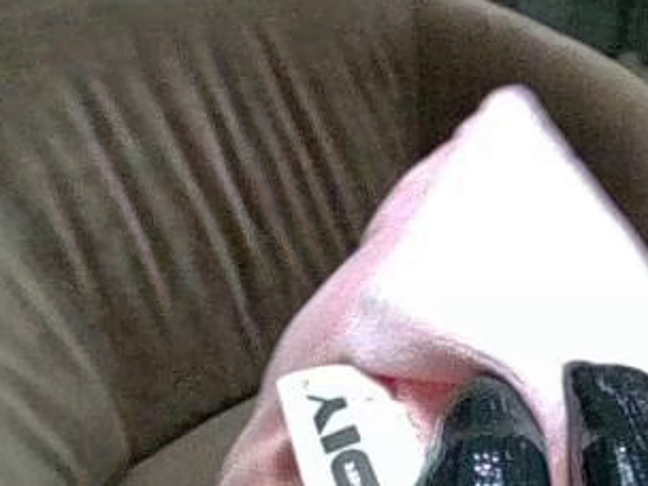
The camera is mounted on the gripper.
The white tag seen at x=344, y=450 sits 12.5 cm from the camera.
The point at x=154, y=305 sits 74.4 cm from the camera.
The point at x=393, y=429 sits 12.4 cm from the camera.
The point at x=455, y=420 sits 8.2 cm from the camera.
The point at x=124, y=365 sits 73.1 cm from the camera.
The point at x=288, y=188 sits 81.2 cm from the camera.
